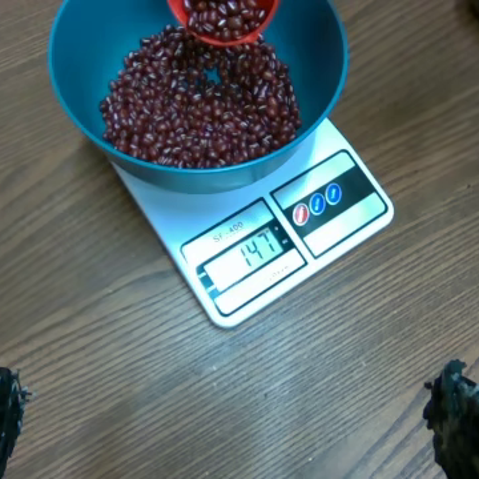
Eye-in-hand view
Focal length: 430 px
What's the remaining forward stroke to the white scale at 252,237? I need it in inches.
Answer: 7.6 in.
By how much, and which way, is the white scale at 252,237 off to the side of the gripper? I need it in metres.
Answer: 0.014 m right.
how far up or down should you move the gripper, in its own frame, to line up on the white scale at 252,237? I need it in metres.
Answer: 0.054 m down.
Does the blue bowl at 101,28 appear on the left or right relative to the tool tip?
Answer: Left.
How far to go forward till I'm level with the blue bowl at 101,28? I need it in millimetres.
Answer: 234 mm.
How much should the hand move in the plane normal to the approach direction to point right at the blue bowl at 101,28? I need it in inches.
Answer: 3.3 in left and 2.9 in up.
